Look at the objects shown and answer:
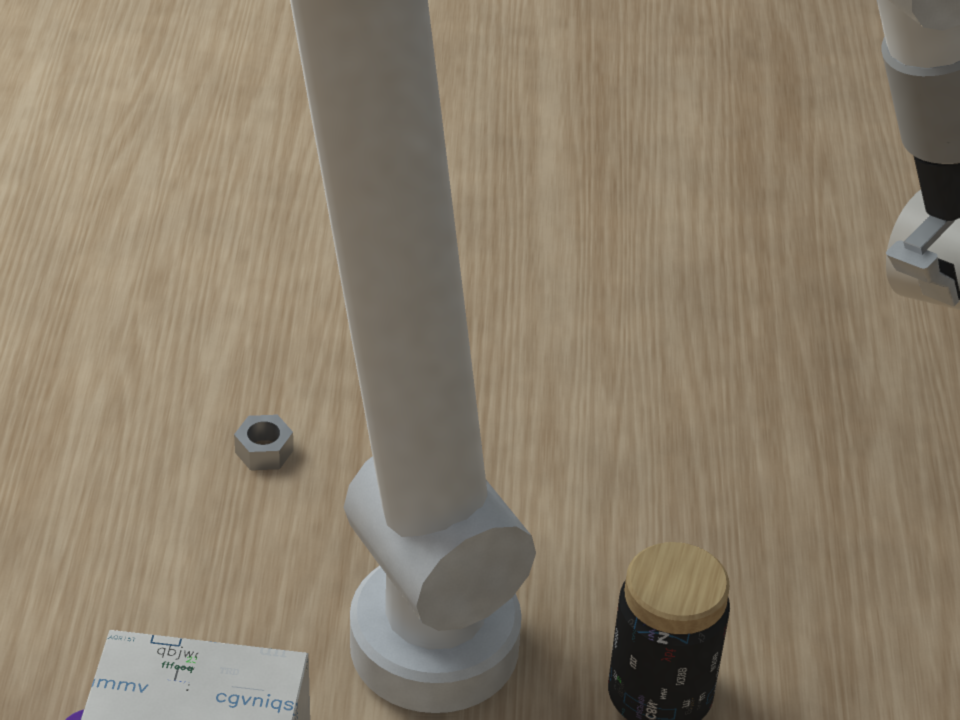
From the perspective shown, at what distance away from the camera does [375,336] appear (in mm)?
1001

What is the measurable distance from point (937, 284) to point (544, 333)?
300 millimetres

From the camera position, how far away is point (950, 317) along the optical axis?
1452mm

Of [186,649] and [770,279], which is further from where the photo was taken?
[770,279]

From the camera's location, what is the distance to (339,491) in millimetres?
1310

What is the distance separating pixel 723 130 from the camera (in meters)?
1.599

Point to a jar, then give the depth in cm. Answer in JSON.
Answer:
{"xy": [669, 634], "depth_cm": 112.6}

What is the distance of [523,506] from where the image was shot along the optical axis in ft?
4.288

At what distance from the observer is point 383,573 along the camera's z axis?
3.991ft

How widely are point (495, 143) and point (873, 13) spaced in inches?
14.39

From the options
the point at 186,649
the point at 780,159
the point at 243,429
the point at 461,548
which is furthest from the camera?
the point at 780,159

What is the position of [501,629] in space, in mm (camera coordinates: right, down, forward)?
(12, 153, 1190)

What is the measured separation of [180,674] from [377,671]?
0.681ft

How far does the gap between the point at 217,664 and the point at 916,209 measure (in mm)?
535

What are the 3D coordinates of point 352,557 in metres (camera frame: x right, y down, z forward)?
(-0.077, 0.120, 1.271)

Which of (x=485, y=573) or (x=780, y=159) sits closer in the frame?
(x=485, y=573)

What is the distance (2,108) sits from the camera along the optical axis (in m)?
1.583

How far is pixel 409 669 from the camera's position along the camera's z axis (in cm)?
116.6
